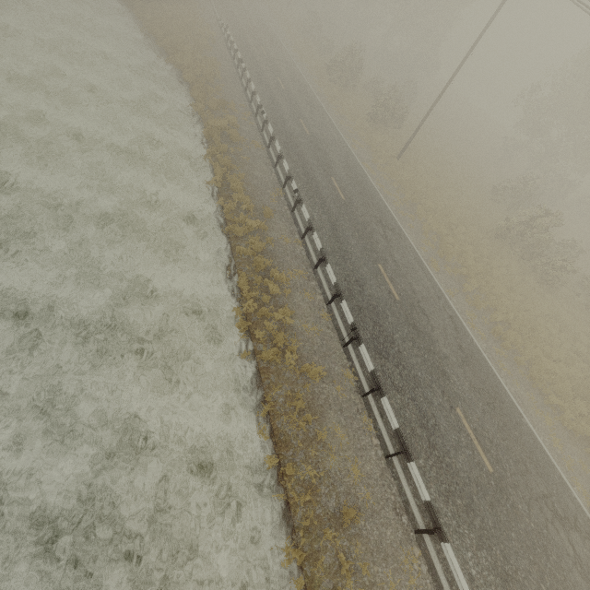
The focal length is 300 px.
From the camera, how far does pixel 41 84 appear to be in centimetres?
1623

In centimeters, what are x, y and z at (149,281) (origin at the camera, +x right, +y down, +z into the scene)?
(-556, -51, 1130)

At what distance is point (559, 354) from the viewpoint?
1625 centimetres

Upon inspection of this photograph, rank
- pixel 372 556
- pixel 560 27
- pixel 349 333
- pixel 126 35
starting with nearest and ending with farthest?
pixel 372 556, pixel 349 333, pixel 126 35, pixel 560 27

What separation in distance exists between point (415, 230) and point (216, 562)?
744 inches

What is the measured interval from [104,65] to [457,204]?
2690 centimetres

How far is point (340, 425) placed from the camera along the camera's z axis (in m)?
9.88

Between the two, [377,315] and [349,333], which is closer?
[349,333]

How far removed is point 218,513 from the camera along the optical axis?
7965mm

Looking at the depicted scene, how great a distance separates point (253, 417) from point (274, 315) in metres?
3.78

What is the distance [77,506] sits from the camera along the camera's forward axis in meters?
7.12

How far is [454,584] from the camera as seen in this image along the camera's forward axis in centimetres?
812

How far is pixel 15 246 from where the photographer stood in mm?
10367

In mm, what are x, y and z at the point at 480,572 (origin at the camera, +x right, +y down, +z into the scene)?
(5328, 7972, 8461)

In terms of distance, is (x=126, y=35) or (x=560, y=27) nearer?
(x=126, y=35)

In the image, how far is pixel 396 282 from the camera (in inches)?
589

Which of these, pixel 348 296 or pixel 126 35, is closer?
pixel 348 296

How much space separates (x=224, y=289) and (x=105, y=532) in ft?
26.1

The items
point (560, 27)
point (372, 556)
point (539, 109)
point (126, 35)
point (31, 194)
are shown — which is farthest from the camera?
point (560, 27)

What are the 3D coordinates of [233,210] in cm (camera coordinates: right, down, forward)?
(-302, -416, 1453)

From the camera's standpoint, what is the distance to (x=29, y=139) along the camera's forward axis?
13594 millimetres
